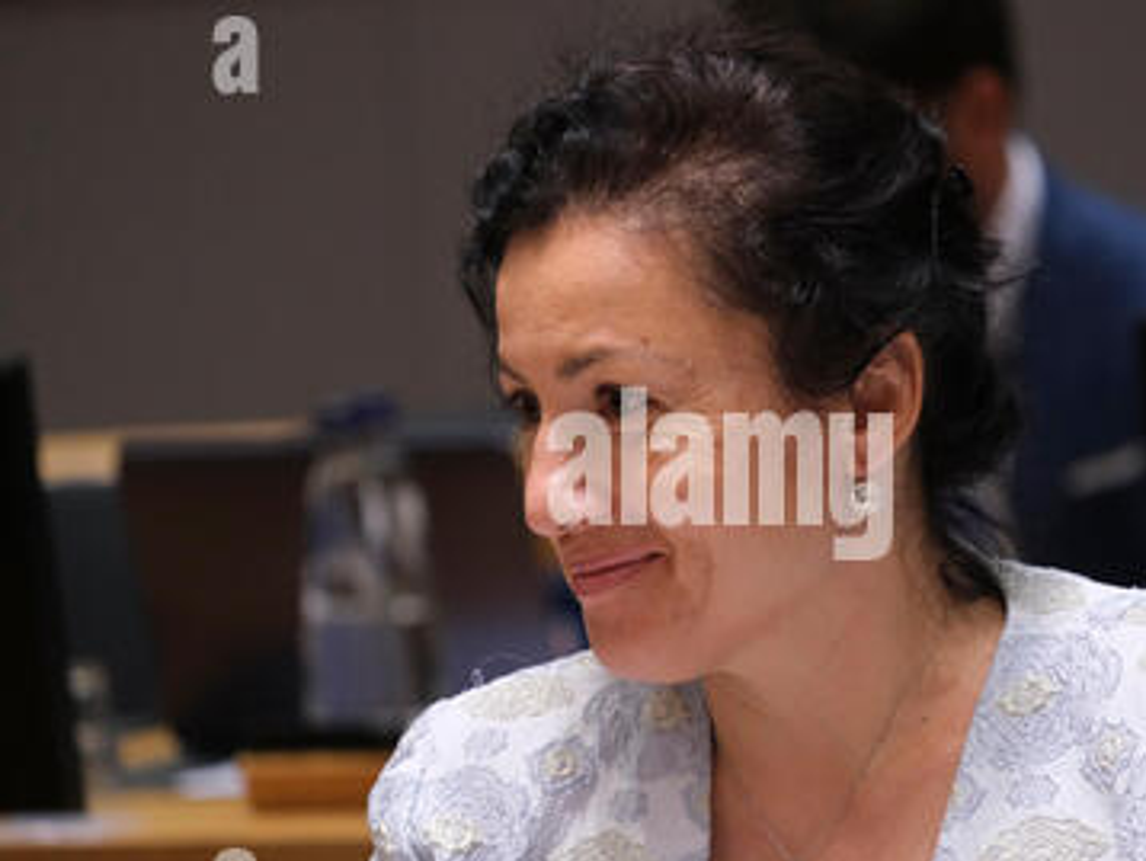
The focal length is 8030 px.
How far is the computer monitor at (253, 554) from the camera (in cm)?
371.0
